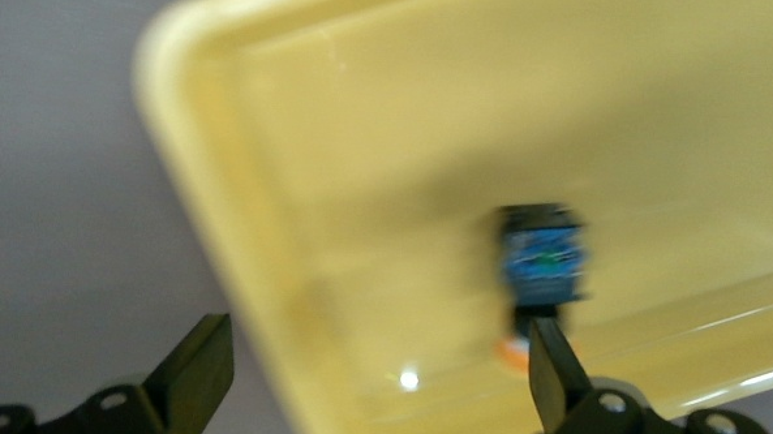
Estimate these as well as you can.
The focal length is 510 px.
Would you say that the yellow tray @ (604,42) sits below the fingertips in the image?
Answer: no
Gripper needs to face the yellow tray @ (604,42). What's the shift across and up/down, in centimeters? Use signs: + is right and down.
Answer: (9.6, -9.9)
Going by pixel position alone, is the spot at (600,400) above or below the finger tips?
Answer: below
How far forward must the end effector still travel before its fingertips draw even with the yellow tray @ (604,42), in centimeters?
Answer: 7.9
